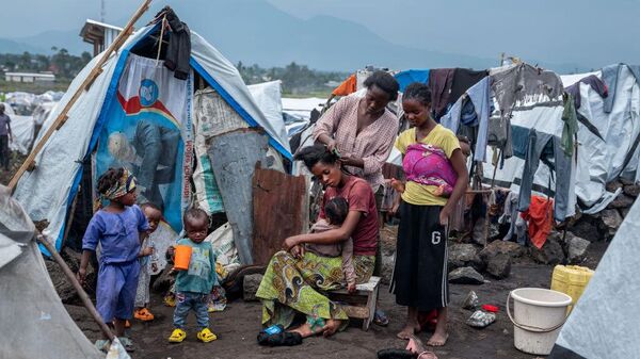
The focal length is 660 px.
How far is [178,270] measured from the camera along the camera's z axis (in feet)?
15.6

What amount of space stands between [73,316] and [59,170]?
1.83 metres

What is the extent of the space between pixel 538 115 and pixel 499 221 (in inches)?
74.6

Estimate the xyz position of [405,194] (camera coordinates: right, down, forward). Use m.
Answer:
(0.62, 0.11, 4.74)

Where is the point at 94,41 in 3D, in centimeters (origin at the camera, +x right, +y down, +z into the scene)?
(-440, -271, 1291)

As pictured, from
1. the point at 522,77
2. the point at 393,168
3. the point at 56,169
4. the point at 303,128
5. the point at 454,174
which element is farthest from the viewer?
the point at 303,128

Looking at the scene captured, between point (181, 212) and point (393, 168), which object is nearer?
point (181, 212)

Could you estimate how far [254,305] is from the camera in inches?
230

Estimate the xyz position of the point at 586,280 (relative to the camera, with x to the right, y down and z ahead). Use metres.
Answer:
(2.05, 0.78, 5.09)

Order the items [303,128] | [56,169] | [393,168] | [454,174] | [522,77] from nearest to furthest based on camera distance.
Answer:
[454,174]
[56,169]
[522,77]
[393,168]
[303,128]

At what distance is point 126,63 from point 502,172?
6.42m

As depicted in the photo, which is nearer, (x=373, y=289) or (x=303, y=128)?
(x=373, y=289)

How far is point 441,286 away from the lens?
4.66 m

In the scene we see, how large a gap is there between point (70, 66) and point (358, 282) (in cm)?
6053

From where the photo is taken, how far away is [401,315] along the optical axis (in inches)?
219

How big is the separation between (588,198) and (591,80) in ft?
6.02

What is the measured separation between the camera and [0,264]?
10.3ft

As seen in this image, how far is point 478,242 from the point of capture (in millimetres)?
9062

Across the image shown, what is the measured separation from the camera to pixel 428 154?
15.1 feet

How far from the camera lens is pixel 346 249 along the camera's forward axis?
16.0 feet

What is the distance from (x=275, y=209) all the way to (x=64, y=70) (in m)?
58.7

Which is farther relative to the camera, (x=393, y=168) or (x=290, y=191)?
(x=393, y=168)

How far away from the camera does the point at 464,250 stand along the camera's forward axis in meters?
8.14
